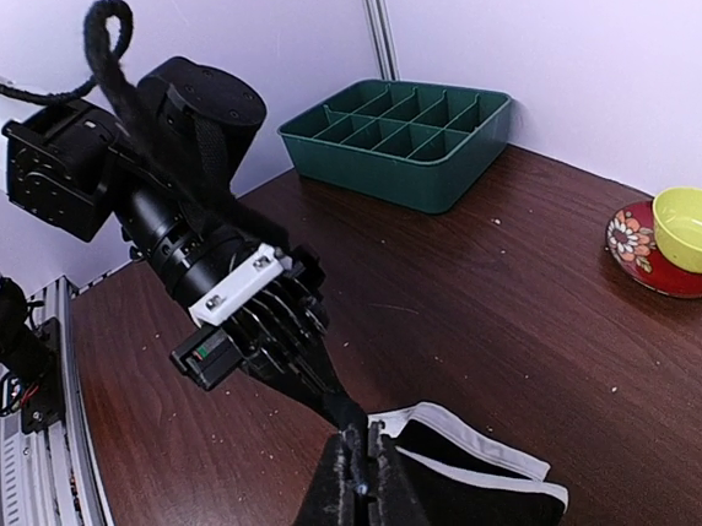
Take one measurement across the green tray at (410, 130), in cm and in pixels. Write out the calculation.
Actual span ≈ 34.0 cm
Edge pixels: (279, 130), (497, 156)
Apparent span = √((497 − 279)² + (156 − 130)²) = 220 px
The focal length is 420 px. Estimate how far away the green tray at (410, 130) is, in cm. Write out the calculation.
Depth = focal length × actual span / apparent span = 420 × 34.0 / 220 = 64.9 cm
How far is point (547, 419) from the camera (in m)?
0.284
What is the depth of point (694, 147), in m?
0.377
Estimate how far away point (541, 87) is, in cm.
53.3
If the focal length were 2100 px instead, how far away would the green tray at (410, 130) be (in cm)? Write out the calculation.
Depth = focal length × actual span / apparent span = 2100 × 34.0 / 220 = 324.5 cm
